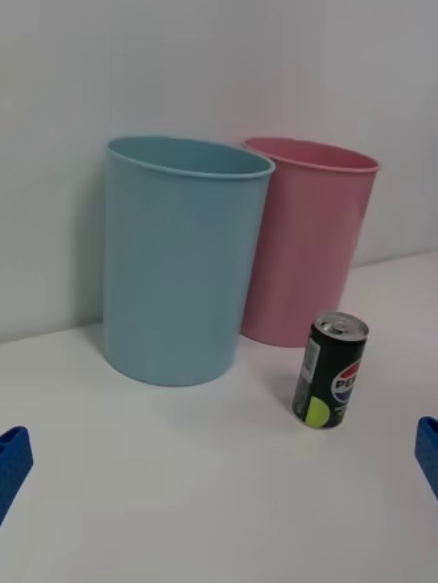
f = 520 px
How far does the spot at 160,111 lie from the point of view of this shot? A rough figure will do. 56 cm
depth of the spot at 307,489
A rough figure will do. 41 cm
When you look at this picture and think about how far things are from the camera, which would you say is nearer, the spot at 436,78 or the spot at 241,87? the spot at 241,87
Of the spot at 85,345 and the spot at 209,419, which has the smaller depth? the spot at 209,419
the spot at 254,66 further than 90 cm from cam no
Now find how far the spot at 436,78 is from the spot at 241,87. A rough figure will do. 39 cm
